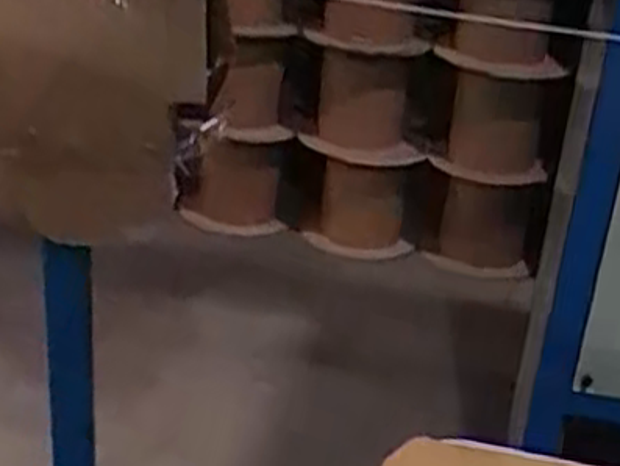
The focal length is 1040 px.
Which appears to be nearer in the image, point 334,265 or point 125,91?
point 125,91

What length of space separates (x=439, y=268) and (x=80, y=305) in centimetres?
164.2

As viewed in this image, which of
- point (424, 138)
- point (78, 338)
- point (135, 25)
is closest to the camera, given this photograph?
point (135, 25)

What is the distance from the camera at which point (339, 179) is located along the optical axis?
2.510 metres

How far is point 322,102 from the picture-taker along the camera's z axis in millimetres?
2484

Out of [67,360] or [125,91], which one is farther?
[67,360]

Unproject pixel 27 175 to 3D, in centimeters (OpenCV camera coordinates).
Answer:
(-33.6, -6.7, 124.9)

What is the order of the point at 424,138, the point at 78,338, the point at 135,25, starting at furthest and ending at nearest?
the point at 424,138, the point at 78,338, the point at 135,25

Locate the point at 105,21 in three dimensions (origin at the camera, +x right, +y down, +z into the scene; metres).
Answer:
(-0.220, -0.227, 1.139)

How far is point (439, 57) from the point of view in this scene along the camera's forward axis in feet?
7.762

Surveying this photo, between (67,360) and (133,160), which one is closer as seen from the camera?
(133,160)

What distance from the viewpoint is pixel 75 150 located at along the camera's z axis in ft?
3.951

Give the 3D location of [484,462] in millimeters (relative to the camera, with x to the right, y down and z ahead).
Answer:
(160, 210, 935)

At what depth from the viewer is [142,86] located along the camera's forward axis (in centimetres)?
117.6

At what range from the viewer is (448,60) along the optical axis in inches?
91.69

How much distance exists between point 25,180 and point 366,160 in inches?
58.23

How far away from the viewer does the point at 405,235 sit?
9.196 ft

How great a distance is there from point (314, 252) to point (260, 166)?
255mm

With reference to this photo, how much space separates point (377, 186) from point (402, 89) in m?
0.324

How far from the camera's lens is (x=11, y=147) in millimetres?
1243

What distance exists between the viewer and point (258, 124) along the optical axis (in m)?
2.621

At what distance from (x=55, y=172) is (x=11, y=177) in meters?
0.082

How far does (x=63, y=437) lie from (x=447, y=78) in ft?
4.271
